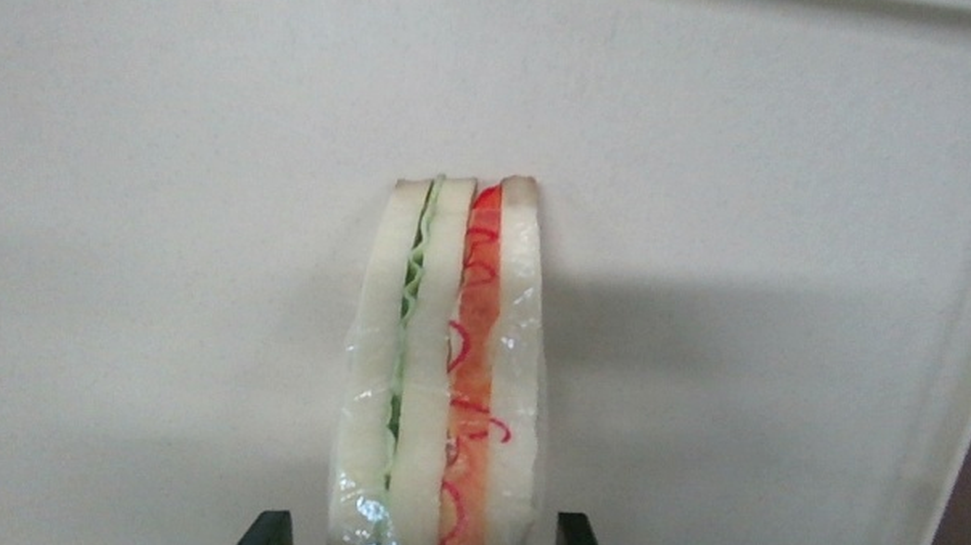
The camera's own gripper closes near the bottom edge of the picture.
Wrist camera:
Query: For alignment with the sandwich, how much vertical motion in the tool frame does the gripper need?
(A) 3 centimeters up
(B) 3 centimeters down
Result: A
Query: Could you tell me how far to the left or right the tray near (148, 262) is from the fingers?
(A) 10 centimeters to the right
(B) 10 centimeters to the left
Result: B
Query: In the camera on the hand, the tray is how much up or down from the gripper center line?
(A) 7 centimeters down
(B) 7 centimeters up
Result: B
